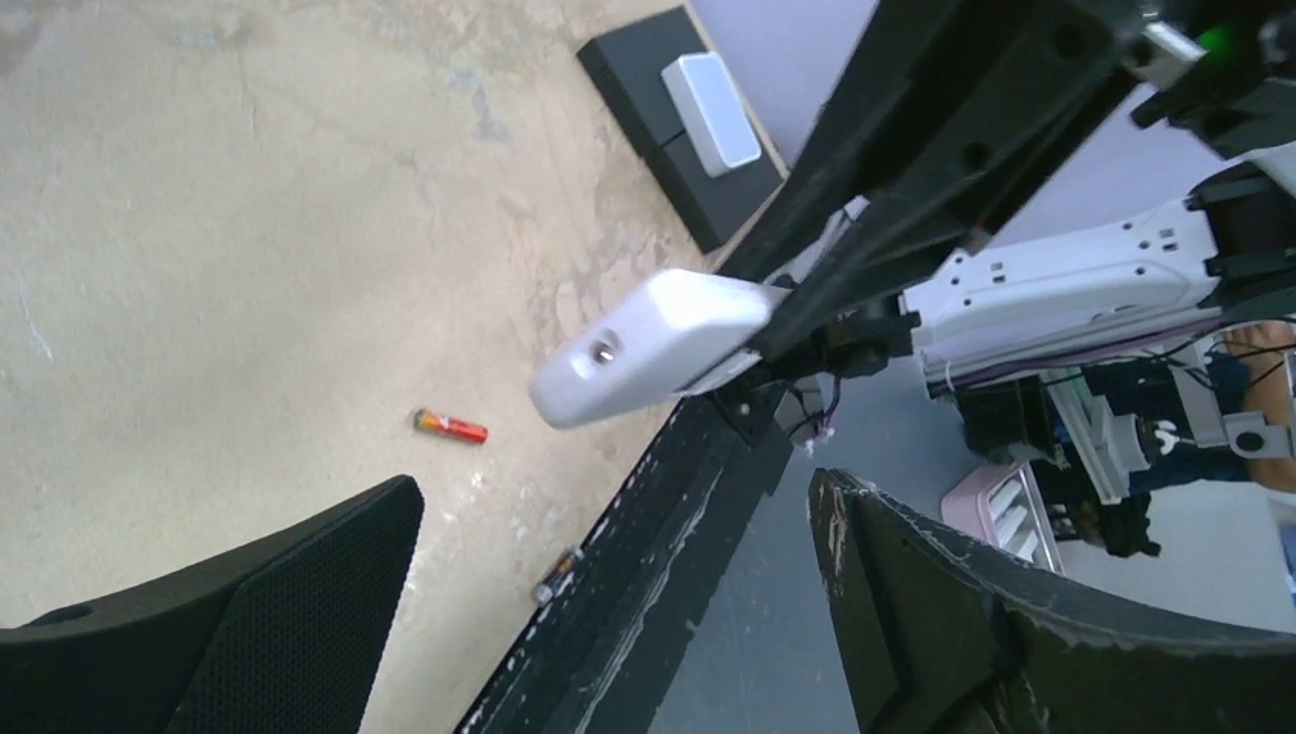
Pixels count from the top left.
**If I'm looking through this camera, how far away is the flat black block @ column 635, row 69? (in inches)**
21.9 in

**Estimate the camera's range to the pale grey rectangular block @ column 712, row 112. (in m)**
0.584 m

